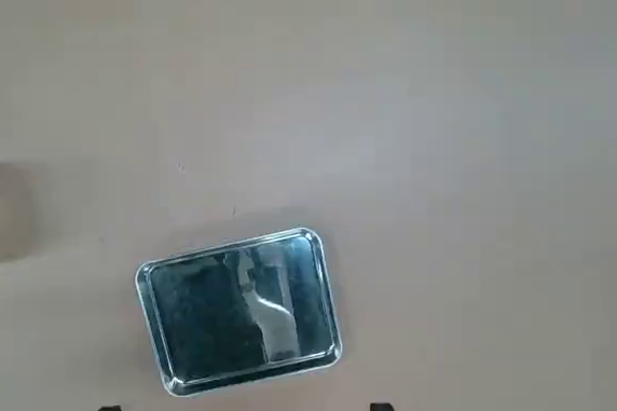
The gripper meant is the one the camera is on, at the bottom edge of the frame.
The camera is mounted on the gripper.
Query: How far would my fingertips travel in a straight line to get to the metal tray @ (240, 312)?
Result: roughly 0.445m
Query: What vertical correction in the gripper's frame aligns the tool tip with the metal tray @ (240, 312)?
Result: down 0.070m
